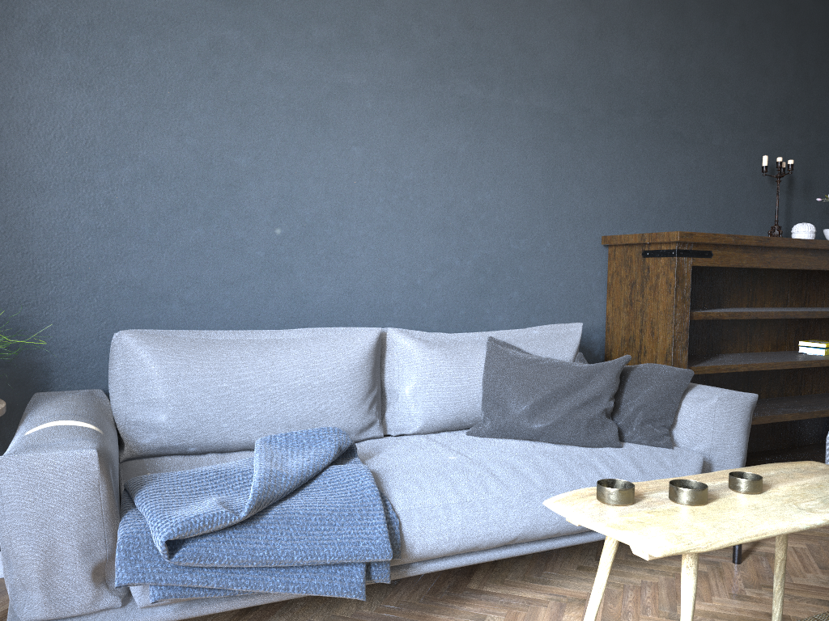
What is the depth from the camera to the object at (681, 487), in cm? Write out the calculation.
Edge pixels: (596, 495), (762, 486)
Real size parallel to the image plane ≈ 32.6 cm
Size in pixels = √((762 − 596)² + (495 − 486)²) = 166 px
Focal length ≈ 720 px
Distance from the camera = focal length × real size / size in pixels = 720 × 32.6 / 166 = 141.4 cm
